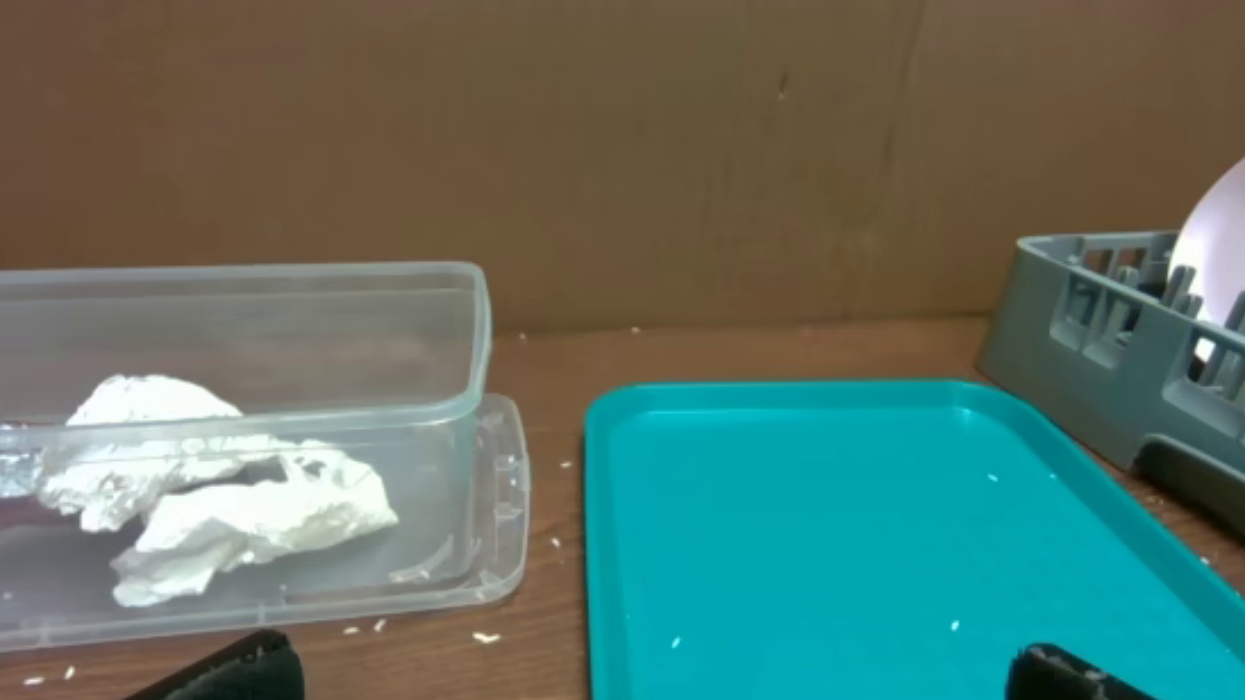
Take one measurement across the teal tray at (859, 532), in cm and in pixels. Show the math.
Real size: about 30.7 cm
Edges: (590, 601), (1237, 596)
Apparent size = sqrt((1237 - 590)^2 + (601 - 596)^2) = 647 px
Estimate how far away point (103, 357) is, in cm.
41.5
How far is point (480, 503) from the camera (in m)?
0.41
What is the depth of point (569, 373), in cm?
55.2
